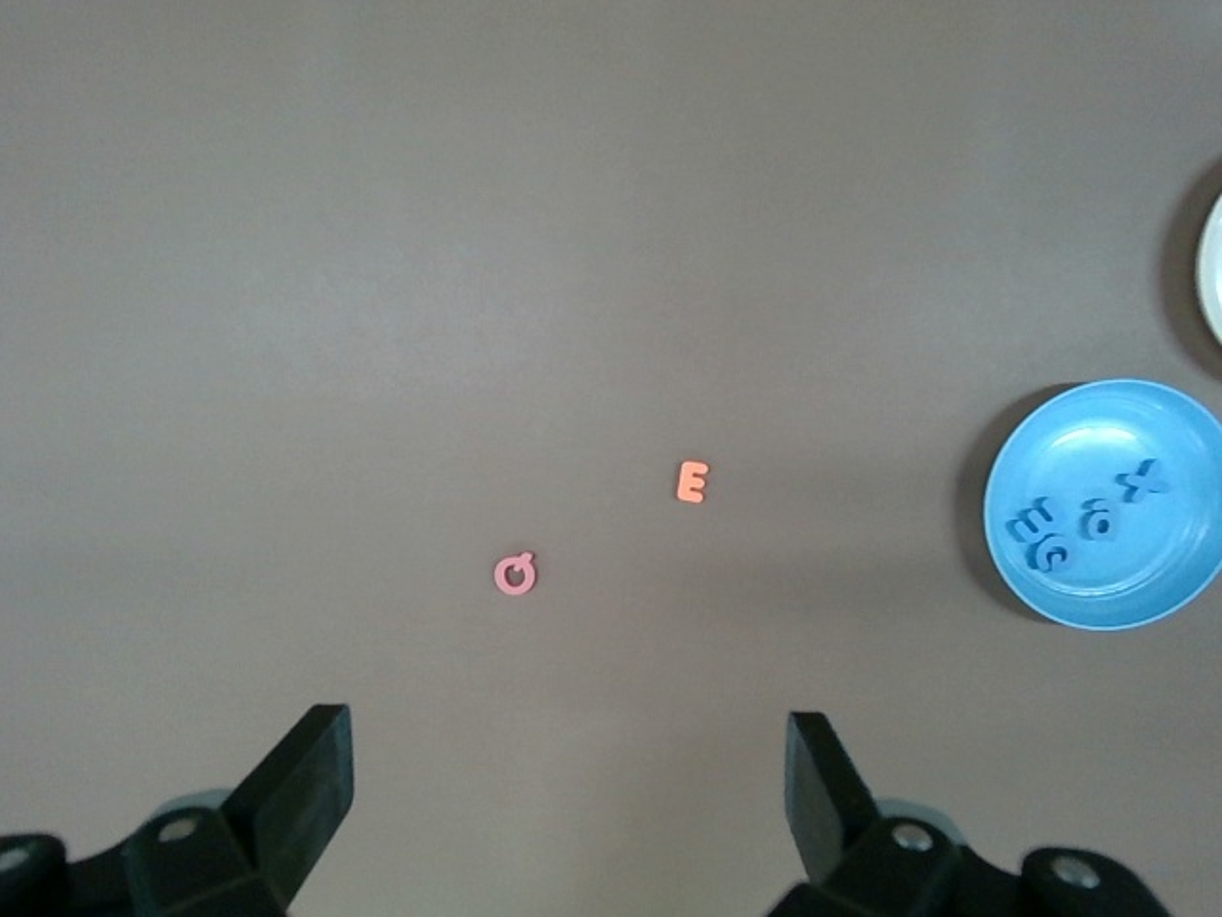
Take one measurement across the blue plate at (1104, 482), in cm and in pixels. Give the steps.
Actual size ≈ 19.4 cm
Edge pixels: (1102, 383), (1102, 629)
Size in the image = 629 - 383 = 246 px
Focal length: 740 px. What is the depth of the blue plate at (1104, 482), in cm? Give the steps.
Distance = focal length * actual size / size in the image = 740 * 19.4 / 246 = 58.4 cm
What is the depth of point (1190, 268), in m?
0.570
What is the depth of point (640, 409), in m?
0.595
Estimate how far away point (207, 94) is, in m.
0.575
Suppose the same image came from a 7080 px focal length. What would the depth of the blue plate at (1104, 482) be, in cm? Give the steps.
Distance = focal length * actual size / size in the image = 7080 * 19.4 / 246 = 558.3 cm
